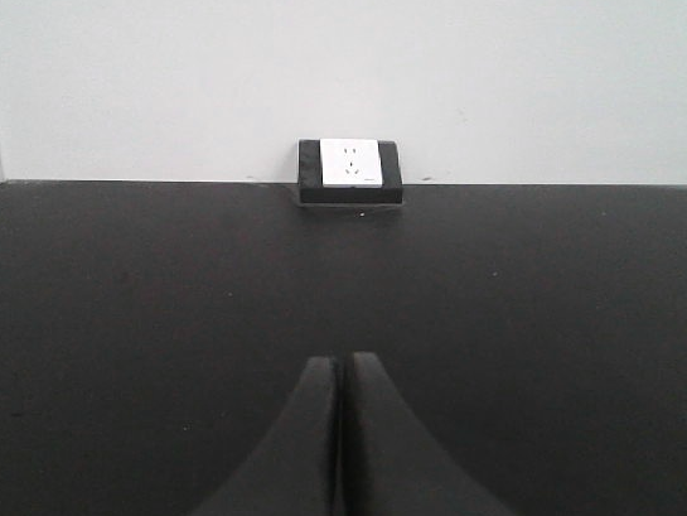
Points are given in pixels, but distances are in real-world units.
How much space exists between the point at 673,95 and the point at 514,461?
73.8cm

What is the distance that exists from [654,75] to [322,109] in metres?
0.496

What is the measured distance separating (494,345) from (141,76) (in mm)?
600

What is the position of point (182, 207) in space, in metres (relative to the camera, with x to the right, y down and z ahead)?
(-0.217, -0.068, 0.835)

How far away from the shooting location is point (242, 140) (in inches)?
35.76

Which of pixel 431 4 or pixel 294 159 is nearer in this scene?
pixel 431 4

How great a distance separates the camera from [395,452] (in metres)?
0.083

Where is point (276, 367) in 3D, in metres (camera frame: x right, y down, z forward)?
(-0.056, 0.092, 0.527)

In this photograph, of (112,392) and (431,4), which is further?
(431,4)

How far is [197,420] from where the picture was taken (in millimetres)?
463

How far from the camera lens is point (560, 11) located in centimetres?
86.8

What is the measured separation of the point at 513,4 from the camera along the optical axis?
0.857 m

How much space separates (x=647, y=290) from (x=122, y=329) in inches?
21.32

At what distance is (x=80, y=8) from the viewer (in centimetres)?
80.5

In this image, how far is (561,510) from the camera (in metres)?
0.404

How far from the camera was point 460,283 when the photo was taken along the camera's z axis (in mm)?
677

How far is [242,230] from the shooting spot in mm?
778

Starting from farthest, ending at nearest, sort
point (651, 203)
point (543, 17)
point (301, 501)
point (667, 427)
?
point (651, 203) > point (543, 17) > point (667, 427) > point (301, 501)

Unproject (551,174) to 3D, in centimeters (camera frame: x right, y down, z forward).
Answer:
(32.9, -13.2, 98.5)

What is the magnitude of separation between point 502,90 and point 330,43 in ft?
0.860

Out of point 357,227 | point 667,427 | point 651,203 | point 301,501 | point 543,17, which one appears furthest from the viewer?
point 651,203

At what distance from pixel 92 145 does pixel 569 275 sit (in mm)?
665

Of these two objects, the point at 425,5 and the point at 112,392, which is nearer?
the point at 112,392
